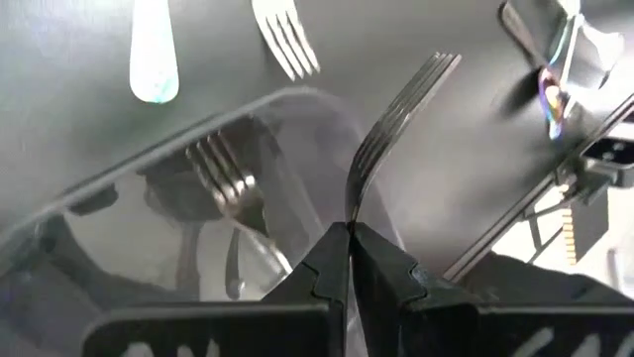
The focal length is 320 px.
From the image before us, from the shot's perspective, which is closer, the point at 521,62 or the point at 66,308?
the point at 66,308

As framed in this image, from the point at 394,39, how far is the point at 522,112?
14.9 cm

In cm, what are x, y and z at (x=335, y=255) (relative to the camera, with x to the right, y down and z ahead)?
(0.4, 1.8, 8.0)

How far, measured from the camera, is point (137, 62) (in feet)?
0.45

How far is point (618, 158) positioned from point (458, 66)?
0.663 feet

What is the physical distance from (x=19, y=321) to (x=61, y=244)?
4.1 cm

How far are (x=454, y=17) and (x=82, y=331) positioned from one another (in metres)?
0.29

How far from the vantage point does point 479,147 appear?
0.26 metres

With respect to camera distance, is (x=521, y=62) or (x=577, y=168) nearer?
(x=521, y=62)

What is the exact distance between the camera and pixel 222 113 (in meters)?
0.16

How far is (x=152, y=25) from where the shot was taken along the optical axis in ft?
0.44

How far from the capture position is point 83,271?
0.505 ft

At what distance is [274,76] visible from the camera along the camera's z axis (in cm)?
16.9

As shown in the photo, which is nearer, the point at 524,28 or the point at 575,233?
the point at 524,28

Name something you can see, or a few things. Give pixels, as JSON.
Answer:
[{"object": "dark fork", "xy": [390, 117]}]

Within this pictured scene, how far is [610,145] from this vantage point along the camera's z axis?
1.018 feet

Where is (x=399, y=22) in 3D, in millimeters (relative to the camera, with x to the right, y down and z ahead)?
(49, -99, 197)

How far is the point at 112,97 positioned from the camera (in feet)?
0.45
